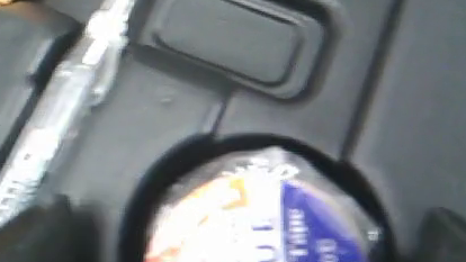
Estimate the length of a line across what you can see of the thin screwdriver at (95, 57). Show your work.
Real size ≈ 1.2 cm
Endpoints: (77, 46), (116, 70)
Size in pixels = √((116 − 77)² + (70 − 46)²) = 46 px
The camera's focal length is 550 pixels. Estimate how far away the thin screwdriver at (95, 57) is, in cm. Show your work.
Distance = focal length × real size ÷ size in pixels = 550 × 1.2 ÷ 46 = 14.3 cm
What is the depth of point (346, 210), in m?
0.115
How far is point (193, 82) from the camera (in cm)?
13.8
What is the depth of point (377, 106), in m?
0.135
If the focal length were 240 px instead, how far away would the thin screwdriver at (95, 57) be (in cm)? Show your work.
Distance = focal length × real size ÷ size in pixels = 240 × 1.2 ÷ 46 = 6.3 cm
